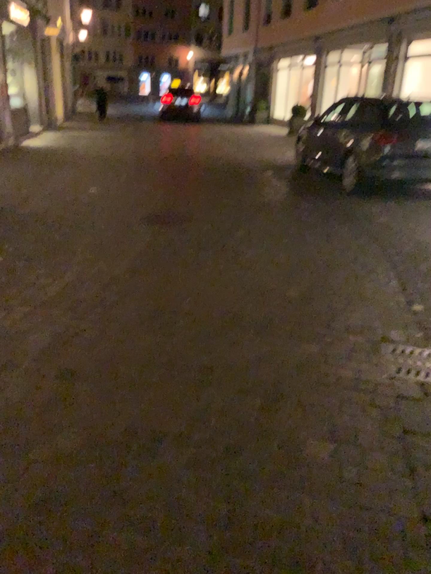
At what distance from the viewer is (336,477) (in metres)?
1.83

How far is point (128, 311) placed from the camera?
3.16m

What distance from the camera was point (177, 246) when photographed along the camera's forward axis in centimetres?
452

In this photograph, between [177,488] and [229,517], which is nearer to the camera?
[229,517]

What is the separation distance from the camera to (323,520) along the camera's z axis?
1.64 meters

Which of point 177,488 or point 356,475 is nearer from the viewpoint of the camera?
point 177,488

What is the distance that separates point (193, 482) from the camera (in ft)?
5.77

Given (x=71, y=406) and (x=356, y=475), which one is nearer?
(x=356, y=475)

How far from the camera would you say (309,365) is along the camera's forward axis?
2623 millimetres

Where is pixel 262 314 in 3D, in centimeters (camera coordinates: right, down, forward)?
(32, 22, 321)

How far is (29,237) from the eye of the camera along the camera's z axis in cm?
468

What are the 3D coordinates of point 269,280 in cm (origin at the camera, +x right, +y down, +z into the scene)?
(43, 0, 381)

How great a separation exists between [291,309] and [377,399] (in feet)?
3.47

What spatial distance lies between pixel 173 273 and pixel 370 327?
1.57 meters

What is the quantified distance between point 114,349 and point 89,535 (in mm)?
1240

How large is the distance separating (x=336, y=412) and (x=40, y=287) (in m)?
2.33

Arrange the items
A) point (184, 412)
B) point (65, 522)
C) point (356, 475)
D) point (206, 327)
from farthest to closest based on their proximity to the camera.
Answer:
point (206, 327), point (184, 412), point (356, 475), point (65, 522)

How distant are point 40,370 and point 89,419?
0.52 m

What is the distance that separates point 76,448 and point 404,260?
12.0ft

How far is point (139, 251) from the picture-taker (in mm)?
4375

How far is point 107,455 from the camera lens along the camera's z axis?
1876 millimetres

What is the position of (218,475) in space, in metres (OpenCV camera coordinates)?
(0.01, 0.73, 1.80)

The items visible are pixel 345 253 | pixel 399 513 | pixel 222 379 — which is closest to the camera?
pixel 399 513
